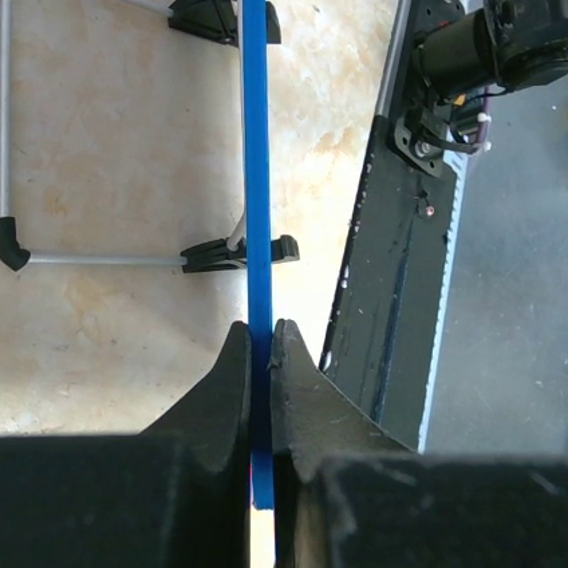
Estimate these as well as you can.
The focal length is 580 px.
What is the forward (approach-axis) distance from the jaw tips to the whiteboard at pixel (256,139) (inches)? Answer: About 1.1 in along the axis.
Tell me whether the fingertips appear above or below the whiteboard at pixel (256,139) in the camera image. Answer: The fingertips appear below the whiteboard at pixel (256,139) in the camera image.
